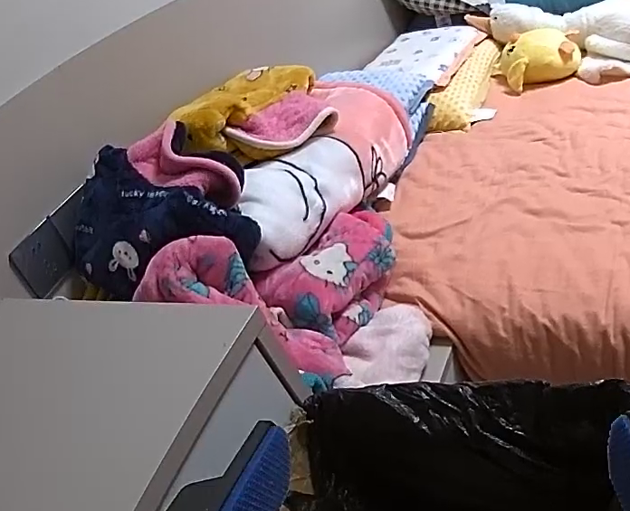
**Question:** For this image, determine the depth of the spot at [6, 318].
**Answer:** 63.9 cm

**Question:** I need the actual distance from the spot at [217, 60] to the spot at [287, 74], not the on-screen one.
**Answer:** 19.1 cm

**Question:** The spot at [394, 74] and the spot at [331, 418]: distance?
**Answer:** 99.9 cm

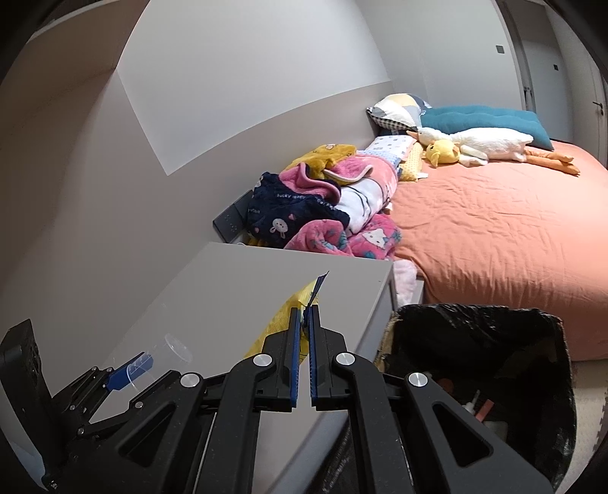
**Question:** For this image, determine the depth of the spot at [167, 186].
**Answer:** 49.9 cm

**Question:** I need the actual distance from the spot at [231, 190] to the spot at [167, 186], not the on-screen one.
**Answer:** 20.8 cm

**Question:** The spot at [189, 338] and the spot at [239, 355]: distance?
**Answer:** 12.2 cm

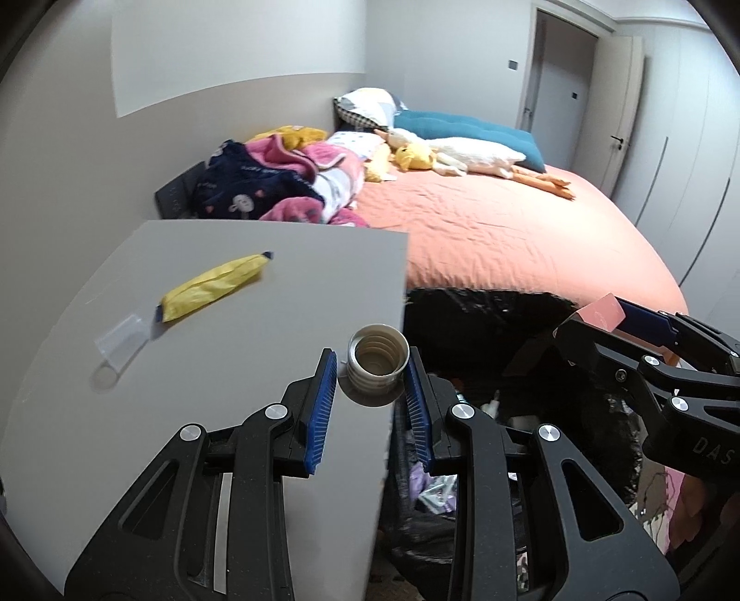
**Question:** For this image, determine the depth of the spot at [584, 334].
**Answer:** 9.4 cm

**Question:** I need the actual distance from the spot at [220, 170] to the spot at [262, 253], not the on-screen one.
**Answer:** 34.4 cm

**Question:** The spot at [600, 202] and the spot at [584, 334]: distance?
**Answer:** 194.3 cm

